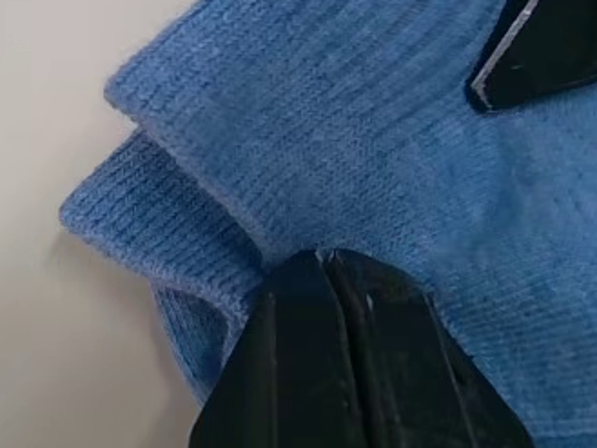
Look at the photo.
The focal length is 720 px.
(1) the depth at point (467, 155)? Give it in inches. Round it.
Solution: 4
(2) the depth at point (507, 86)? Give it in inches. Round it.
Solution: 4
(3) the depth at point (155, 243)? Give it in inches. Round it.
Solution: 3
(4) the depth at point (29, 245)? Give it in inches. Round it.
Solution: 4
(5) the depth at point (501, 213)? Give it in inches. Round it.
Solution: 4
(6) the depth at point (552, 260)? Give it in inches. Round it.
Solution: 4
